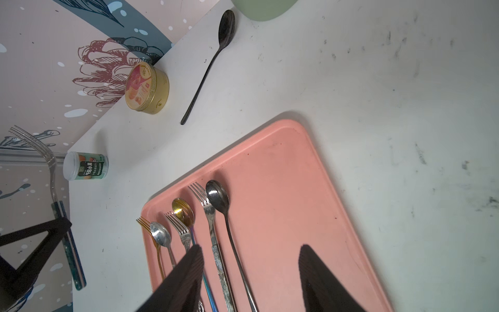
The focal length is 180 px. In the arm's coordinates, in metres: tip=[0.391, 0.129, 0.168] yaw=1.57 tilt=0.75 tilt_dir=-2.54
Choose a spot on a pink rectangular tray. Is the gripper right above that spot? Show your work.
Pink rectangular tray: at (286, 210)
Spot straight below the gripper: (306, 210)
Offset right in the image ≈ -0.026 m
Offset up in the image ≈ -0.002 m
Image right, in the arm's axes = (cos(yaw), sin(yaw)) = (cos(1.57), sin(1.57)) = (0.001, 1.000)
Image up, in the arm's axes = (-sin(yaw), cos(yaw)) = (-1.000, 0.001)
Move = offset right × image right + offset up × image up = -0.026 × (0.001, 1.000) + (-0.002) × (-1.000, 0.001) = (0.002, -0.026) m
New position = tip + move = (0.391, 0.129) + (0.002, -0.026) = (0.393, 0.103) m
Distance to move = √(0.002² + (-0.026)²) = 0.026 m
Lined up (within 0.02 m)? 0.026 ≥ 0.02, so no
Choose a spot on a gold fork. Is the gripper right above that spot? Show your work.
Gold fork: at (146, 224)
Spot straight below the gripper: (306, 210)
Offset right in the image ≈ -0.323 m
Offset up in the image ≈ -0.052 m
Image right, in the arm's axes = (cos(yaw), sin(yaw)) = (cos(1.57), sin(1.57)) = (0.001, 1.000)
Image up, in the arm's axes = (-sin(yaw), cos(yaw)) = (-1.000, 0.001)
Move = offset right × image right + offset up × image up = -0.323 × (0.001, 1.000) + (-0.052) × (-1.000, 0.001) = (0.052, -0.323) m
New position = tip + move = (0.391, 0.129) + (0.052, -0.323) = (0.443, -0.194) m
Distance to move = √(0.052² + (-0.323)²) = 0.327 m
Lined up (within 0.02 m)? 0.327 ≥ 0.02, so no
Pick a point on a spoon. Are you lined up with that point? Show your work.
Spoon: at (227, 23)
Spot straight below the gripper: (306, 210)
Offset right in the image ≈ -0.118 m
Offset up in the image ≈ 0.290 m
Image right, in the arm's axes = (cos(yaw), sin(yaw)) = (cos(1.57), sin(1.57)) = (0.001, 1.000)
Image up, in the arm's axes = (-sin(yaw), cos(yaw)) = (-1.000, 0.001)
Move = offset right × image right + offset up × image up = -0.118 × (0.001, 1.000) + 0.290 × (-1.000, 0.001) = (-0.290, -0.118) m
New position = tip + move = (0.391, 0.129) + (-0.290, -0.118) = (0.101, 0.011) m
Distance to move = √((-0.290)² + (-0.118)²) = 0.313 m
Lined up (within 0.02 m)? 0.313 ≥ 0.02, so no
